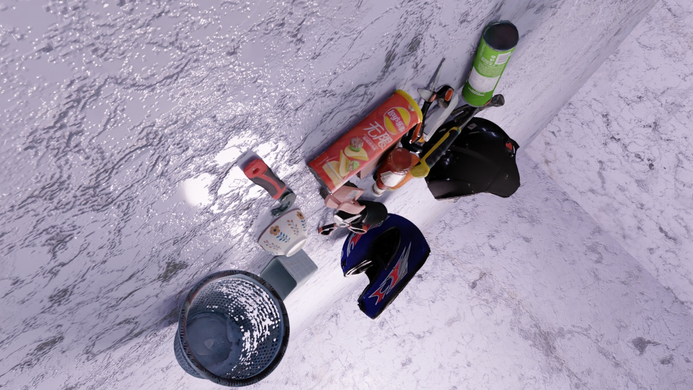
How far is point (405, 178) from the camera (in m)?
1.282
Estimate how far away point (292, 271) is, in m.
1.213
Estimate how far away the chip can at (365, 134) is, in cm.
88.0
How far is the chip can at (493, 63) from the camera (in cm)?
104.9
